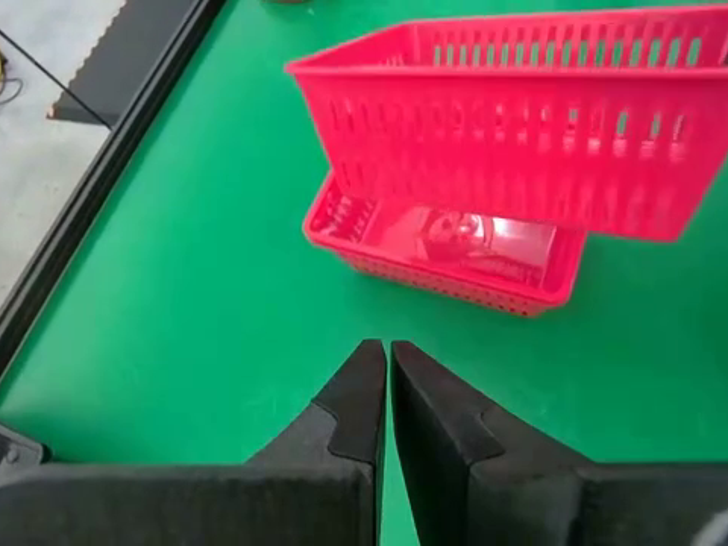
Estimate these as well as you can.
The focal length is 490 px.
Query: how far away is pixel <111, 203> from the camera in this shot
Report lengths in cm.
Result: 44.7
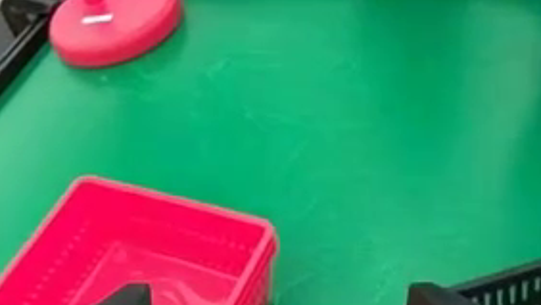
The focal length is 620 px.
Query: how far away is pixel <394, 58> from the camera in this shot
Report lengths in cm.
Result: 56.8
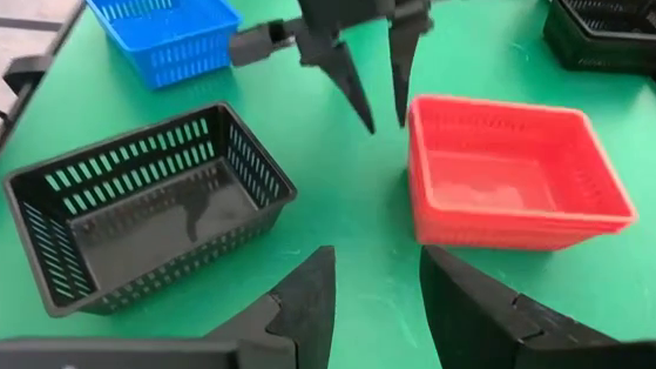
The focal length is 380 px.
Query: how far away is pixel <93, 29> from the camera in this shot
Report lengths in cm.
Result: 42.9
